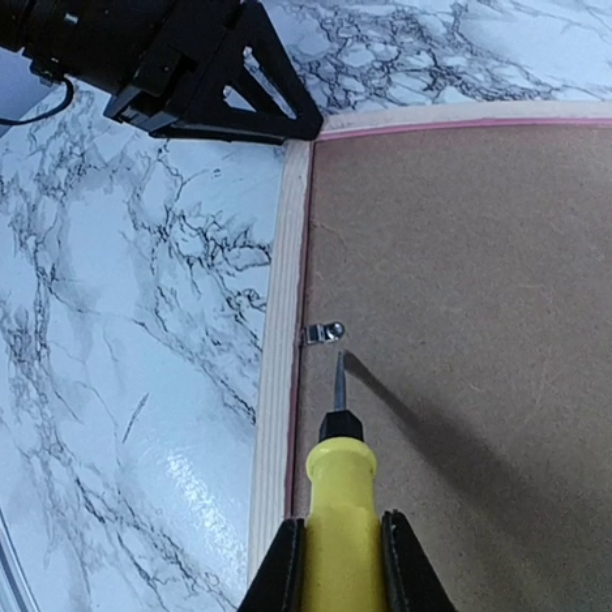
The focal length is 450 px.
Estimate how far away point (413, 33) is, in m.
0.284
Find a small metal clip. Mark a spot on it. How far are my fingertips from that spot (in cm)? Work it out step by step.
Where the fingertips would meet: at (342, 537), depth ≈ 9.4 cm
Small metal clip: at (317, 333), depth ≈ 19.1 cm
Forward = object depth - fingertip depth = 19.1 - 9.4 = 9.7 cm
Right of the fingertips ≈ -1.0 cm
Down from the fingertips ≈ -4.2 cm
Distance = sqrt(forward^2 + right^2 + down^2) = sqrt(9.7^2 + (-1.0)^2 + (-4.2)^2) = 10.6 cm
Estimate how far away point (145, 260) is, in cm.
24.5
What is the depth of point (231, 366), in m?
0.205
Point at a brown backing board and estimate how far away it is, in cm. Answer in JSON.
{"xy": [547, 292], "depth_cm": 17.5}
